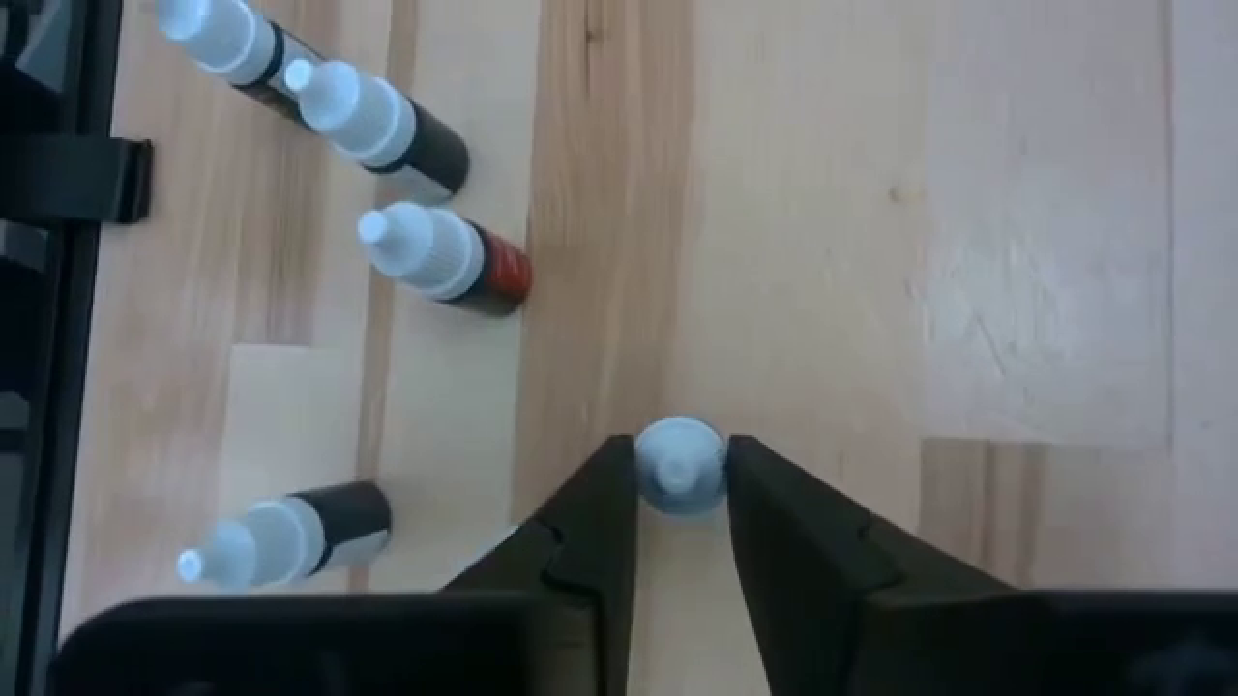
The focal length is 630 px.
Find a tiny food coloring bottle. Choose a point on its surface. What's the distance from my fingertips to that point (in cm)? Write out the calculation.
Where the fingertips would meet: pixel (681, 458), depth ~ 10.9 cm
Tiny food coloring bottle: pixel (679, 466), depth ~ 10.7 cm
Forward = object depth - fingertip depth = 10.7 - 10.9 = -0.2 cm
Right of the fingertips ~ 0.0 cm
Down from the fingertips ~ 0.1 cm
Straight-line distance = sqrt(forward**2 + right**2 + down**2) = sqrt((-0.2)**2 + 0.0**2 + 0.1**2) = 0.2 cm
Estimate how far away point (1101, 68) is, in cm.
12.5
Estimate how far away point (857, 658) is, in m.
0.059
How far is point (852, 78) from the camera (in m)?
0.137
